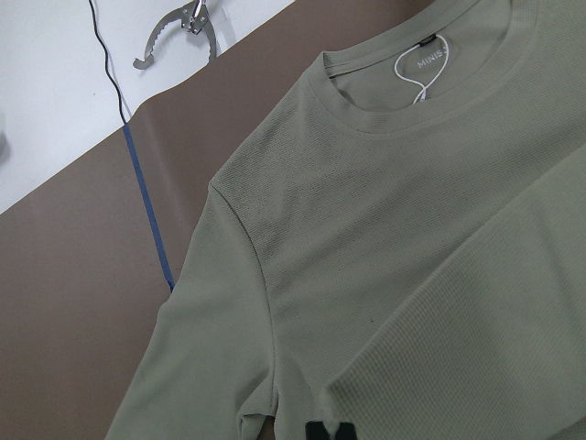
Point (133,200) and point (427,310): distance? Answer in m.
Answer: 0.387
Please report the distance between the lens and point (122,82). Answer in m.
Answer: 0.666
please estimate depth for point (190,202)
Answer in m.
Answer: 0.455
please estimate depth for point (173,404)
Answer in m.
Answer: 0.441
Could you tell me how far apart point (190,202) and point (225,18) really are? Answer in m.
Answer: 0.291
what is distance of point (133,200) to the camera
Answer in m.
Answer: 0.492
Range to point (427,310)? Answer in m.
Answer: 0.206
